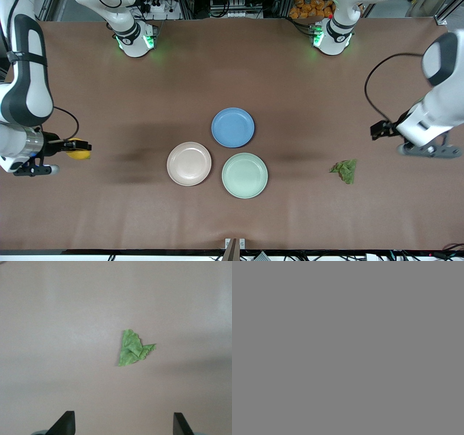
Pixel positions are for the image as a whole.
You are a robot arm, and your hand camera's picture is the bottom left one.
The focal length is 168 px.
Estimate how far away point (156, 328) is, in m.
0.495
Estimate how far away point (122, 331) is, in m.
0.503
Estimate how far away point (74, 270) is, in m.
0.492
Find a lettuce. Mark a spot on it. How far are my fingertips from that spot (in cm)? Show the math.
Where the fingertips would meet: pixel (124, 420), depth ≈ 16.4 cm
Lettuce: pixel (134, 349), depth ≈ 49.0 cm
Ahead = object depth - fingertip depth = 49.0 - 16.4 = 32.6 cm
Right of the fingertips ≈ 1.0 cm
Down from the fingertips ≈ -8.6 cm
Total distance = √(ahead² + right² + down²) = √(32.6² + 1.0² + (-8.6)²) = 33.7 cm
